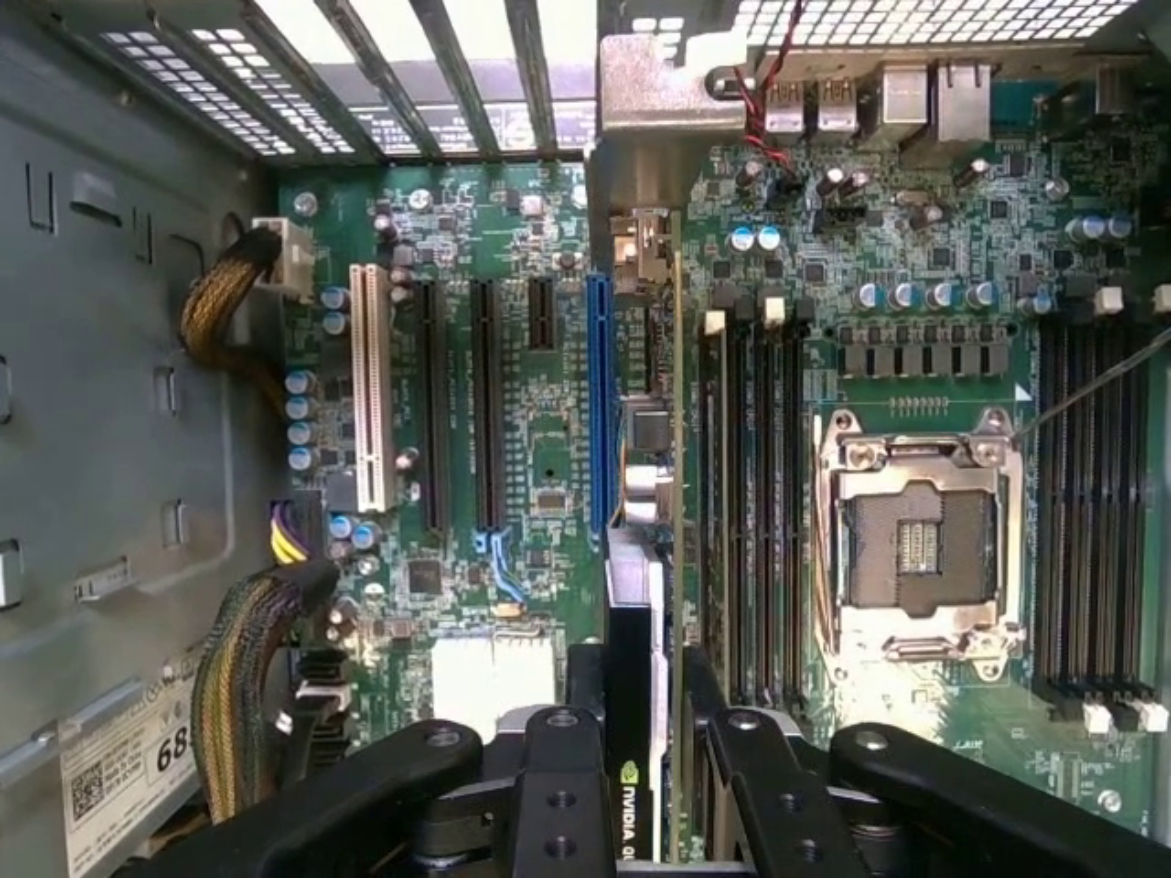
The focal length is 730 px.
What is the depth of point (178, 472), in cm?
20.8
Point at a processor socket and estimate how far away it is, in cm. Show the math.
Pixel: (921, 513)
Endpoints: (919, 436), (919, 659)
Size in pixels = 659 - 436 = 223 px
True size: about 8.2 cm
Depth = focal length * true size / size in pixels = 730 * 8.2 / 223 = 26.8 cm
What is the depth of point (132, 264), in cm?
18.9
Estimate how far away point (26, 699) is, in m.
0.152
